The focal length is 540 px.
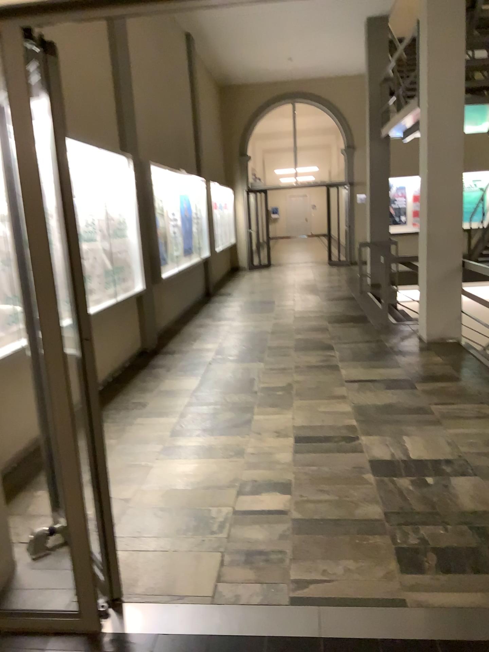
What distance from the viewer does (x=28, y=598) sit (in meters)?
2.18

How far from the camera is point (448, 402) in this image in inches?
159

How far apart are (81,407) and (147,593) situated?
0.82 m

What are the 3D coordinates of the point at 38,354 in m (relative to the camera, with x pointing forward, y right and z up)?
(1.82, -0.69, -0.12)

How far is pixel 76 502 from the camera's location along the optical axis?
6.41 feet

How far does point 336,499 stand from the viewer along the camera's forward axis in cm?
280

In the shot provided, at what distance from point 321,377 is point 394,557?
2514mm

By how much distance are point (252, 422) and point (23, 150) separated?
2.63 m

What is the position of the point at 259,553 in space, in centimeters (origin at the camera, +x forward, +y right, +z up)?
(240, 7, -104)

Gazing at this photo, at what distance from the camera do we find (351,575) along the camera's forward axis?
220 cm

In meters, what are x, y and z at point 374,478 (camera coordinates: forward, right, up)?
(2.99, 0.72, -0.88)

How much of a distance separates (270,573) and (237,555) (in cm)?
19

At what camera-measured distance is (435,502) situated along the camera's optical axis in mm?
2717

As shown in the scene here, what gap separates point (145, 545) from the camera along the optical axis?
97.9 inches

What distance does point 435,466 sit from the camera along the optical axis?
3094 millimetres

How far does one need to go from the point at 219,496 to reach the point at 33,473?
45.9 inches

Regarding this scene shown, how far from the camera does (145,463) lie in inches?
132
